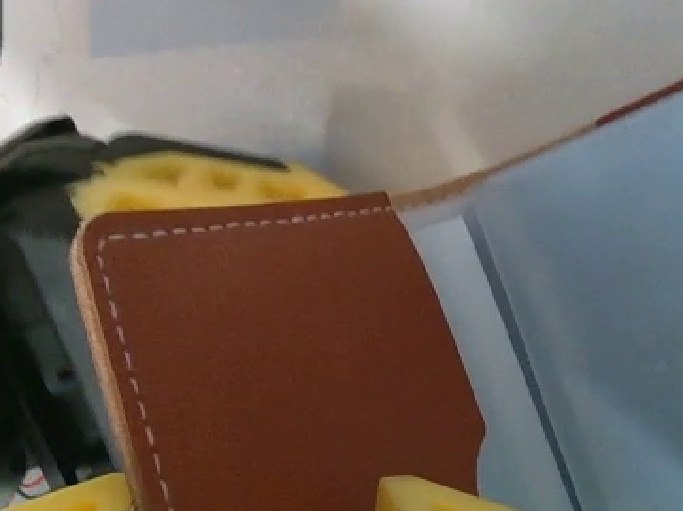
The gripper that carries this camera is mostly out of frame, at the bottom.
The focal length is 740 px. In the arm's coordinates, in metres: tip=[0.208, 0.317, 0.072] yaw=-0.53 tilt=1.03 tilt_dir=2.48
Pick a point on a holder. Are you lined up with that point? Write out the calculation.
Holder: pixel (259, 338)
Where the gripper would land if it went straight down: (315, 488)
Offset right in the image ≈ -0.013 m
Offset up in the image ≈ 0.017 m
Image right, in the arm's axes = (cos(yaw), sin(yaw)) = (cos(-0.53), sin(-0.53)) = (0.863, -0.506)
Image up, in the arm's axes = (-sin(yaw), cos(yaw)) = (0.506, 0.863)
Move = offset right · image right + offset up · image up = -0.013 · (0.863, -0.506) + 0.017 · (0.506, 0.863) = (-0.003, 0.021) m
Target = tip + move = (0.208, 0.317) + (-0.003, 0.021) = (0.205, 0.338) m
Length of the move = √((-0.003)² + 0.021²) = 0.021 m
Lined up (within 0.02 m)? 0.021 ≥ 0.02, so no
